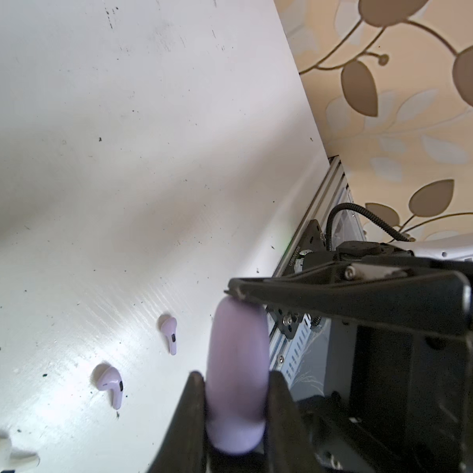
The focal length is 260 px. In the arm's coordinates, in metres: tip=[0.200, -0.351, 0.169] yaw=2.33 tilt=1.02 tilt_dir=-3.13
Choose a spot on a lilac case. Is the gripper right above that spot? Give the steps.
Lilac case: at (239, 356)
Going straight down, the gripper lands at: (78, 341)
Gap right in the picture ≈ -0.011 m (as if seen from straight overhead; perspective puts the point's pixel right of the landing spot)
Gap up in the picture ≈ 0.013 m (as if seen from straight overhead; perspective puts the point's pixel below the landing spot)
Picture right, in the arm's axes = (cos(yaw), sin(yaw)) = (cos(2.33), sin(2.33)) = (-0.688, 0.725)
Picture up, in the arm's axes = (-sin(yaw), cos(yaw)) = (-0.725, -0.688)
Move = gap right * picture right + gap up * picture up = -0.011 * (-0.688, 0.725) + 0.013 * (-0.725, -0.688) = (-0.002, -0.017) m
New position = tip + move = (0.200, -0.351) + (-0.002, -0.017) = (0.198, -0.368) m
Distance to move = sqrt((-0.002)^2 + (-0.017)^2) = 0.017 m
Lined up (within 0.02 m)? 0.017 < 0.02, so yes
